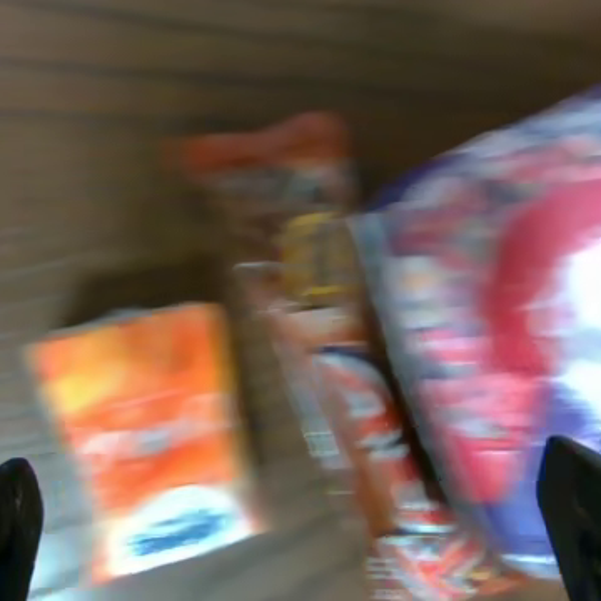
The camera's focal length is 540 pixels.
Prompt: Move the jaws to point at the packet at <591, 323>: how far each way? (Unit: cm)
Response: 8.4 centimetres to the right; 0.6 centimetres up

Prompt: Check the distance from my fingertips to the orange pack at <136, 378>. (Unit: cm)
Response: approx. 6.1 centimetres

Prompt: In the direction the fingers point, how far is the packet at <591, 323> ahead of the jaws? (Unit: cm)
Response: approx. 5.6 centimetres

